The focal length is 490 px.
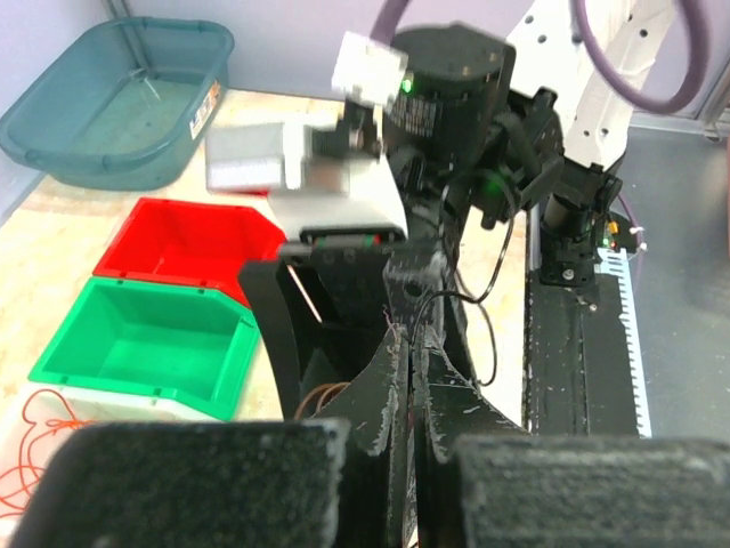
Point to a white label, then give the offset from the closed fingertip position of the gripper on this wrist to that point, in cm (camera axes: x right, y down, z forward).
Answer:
(205, 105), offset (-25.8, -27.9, 63.5)

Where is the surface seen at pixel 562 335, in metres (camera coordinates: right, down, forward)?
(0.234, 0.072, 0.561)

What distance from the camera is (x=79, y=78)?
82.4 centimetres

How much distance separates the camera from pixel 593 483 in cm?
3.2

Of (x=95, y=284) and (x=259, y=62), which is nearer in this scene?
(x=95, y=284)

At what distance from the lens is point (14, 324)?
61.3cm

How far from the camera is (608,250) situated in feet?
2.073

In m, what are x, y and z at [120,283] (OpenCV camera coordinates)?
(-0.255, 0.010, 0.542)

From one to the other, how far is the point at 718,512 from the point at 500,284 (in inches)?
23.57

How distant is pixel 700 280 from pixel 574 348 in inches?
8.38

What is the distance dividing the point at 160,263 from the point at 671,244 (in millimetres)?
677

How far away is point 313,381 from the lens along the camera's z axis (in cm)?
23.3

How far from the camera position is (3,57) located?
0.713 meters

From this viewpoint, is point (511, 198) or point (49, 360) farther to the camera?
point (49, 360)

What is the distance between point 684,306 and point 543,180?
402mm

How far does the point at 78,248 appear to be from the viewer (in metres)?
0.679

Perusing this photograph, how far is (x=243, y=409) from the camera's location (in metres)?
0.534

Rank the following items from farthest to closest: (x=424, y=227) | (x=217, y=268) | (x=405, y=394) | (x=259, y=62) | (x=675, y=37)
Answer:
(x=259, y=62) > (x=675, y=37) > (x=217, y=268) > (x=424, y=227) > (x=405, y=394)
